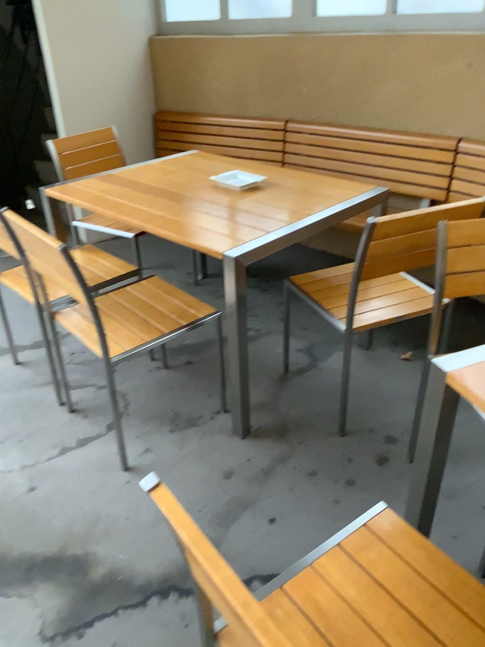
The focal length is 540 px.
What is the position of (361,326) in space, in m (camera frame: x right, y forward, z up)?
(0.41, 1.86, -0.03)

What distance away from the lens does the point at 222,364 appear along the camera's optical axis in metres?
2.28

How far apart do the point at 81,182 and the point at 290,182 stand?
3.13ft

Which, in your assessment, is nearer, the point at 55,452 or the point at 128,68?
the point at 55,452

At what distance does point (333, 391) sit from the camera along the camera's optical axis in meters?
2.25

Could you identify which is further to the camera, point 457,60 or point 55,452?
point 457,60

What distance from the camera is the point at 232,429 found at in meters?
2.01

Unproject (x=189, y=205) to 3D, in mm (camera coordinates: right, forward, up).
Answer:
(-198, 2045, 426)

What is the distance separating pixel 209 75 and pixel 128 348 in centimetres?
248

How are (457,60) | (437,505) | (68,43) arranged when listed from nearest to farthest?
(437,505) → (457,60) → (68,43)

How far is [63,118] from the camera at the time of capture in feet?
10.8

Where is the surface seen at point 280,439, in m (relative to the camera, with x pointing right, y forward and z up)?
(0.14, 1.98, -0.46)

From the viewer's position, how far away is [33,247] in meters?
1.77

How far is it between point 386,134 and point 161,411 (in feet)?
6.29

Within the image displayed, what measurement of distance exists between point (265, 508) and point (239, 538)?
0.13m

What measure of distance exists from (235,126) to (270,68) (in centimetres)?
42

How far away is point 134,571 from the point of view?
152cm

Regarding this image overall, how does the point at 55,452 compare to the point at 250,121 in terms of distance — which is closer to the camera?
the point at 55,452

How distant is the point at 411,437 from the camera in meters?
1.93

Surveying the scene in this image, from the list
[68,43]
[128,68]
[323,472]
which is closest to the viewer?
[323,472]

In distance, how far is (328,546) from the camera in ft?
3.58

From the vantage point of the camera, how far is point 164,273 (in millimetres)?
3199

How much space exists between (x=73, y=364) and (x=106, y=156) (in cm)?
114
